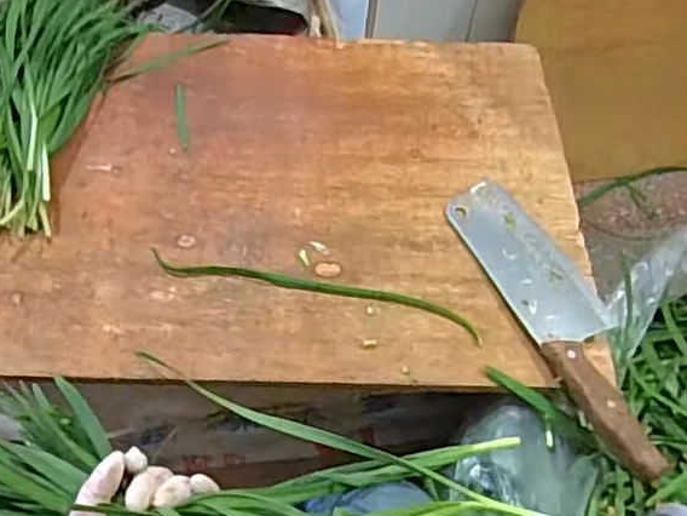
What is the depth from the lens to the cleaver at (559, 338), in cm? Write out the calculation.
Edge pixels: (473, 185), (669, 472)
True size across the view ≈ 29.1 cm
Size in the image = √((669 − 473)² + (472 − 185)²) = 348 px
Focal length ≈ 720 px
Distance = focal length × true size / size in the image = 720 × 29.1 / 348 = 60.2 cm
